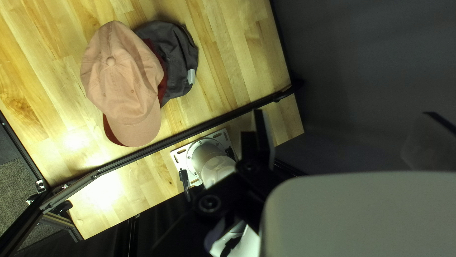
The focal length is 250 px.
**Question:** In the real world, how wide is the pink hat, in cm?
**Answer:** 16.6 centimetres

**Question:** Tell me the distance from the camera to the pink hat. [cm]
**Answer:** 52.2 centimetres

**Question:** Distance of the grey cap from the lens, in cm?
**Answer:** 61.3 centimetres

